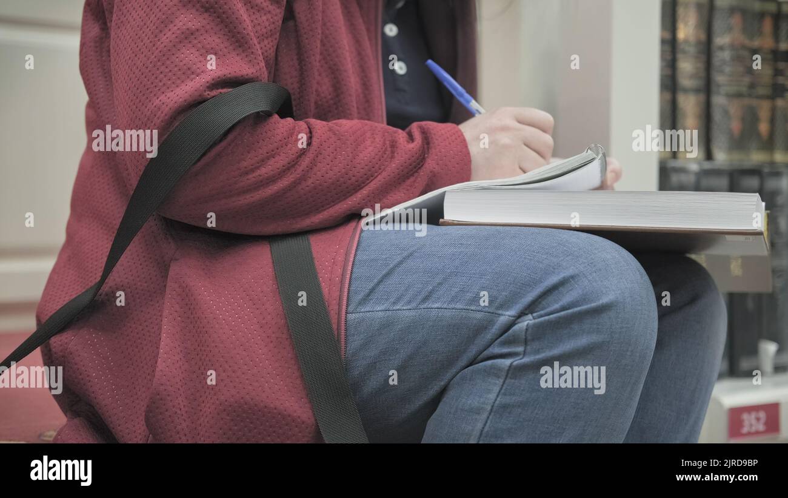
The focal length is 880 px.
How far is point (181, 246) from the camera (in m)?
0.759
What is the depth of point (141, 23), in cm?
70.9
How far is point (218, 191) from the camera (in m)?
0.716
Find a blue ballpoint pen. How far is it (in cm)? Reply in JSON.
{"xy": [454, 88], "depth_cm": 97.7}
